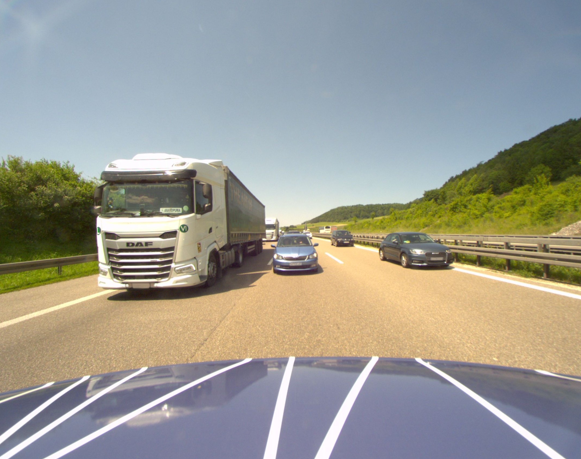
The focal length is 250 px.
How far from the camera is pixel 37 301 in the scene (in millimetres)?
6523

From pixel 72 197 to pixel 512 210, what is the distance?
5481cm

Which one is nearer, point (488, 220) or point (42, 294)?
point (42, 294)

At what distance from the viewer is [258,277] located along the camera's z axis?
9308mm

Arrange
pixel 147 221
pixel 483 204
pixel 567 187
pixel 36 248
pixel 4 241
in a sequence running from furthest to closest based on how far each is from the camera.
pixel 483 204, pixel 567 187, pixel 36 248, pixel 4 241, pixel 147 221

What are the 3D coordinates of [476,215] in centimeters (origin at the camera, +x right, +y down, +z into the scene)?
(3475, -255, 4591)

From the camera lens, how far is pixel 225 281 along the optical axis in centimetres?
856

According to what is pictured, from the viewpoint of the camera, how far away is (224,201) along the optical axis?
28.8 ft

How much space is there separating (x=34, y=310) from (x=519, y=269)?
13.8m

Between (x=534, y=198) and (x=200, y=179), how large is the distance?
171ft

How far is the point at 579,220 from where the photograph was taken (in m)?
27.9

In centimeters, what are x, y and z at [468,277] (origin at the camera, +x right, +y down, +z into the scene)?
(578, 157, 793)

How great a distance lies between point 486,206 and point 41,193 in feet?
194

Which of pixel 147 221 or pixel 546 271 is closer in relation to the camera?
pixel 147 221

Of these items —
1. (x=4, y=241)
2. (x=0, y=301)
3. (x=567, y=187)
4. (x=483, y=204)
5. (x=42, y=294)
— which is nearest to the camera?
(x=0, y=301)

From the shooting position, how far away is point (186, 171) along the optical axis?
6.09 meters

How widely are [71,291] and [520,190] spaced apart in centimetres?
6004

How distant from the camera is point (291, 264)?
8.45 metres

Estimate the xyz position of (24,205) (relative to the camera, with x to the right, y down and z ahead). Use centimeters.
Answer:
(-1310, -116, 1223)

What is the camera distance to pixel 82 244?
1533 cm

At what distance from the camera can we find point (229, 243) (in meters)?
9.12

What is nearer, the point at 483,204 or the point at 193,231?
the point at 193,231

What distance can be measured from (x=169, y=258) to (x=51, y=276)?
6.89 metres
